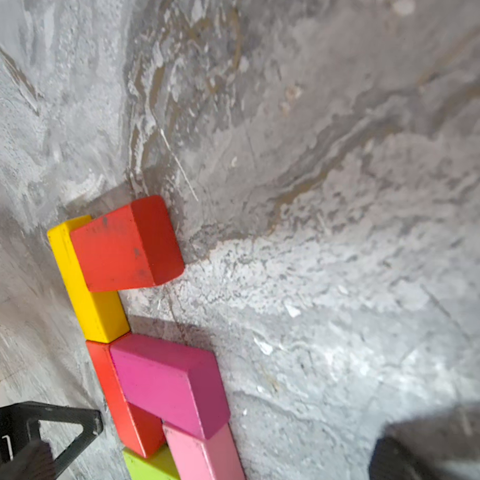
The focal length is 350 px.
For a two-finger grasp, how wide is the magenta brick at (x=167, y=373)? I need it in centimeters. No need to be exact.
3
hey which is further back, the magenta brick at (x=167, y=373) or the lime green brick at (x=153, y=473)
lime green brick
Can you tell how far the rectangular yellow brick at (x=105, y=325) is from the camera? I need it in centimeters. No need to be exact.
18
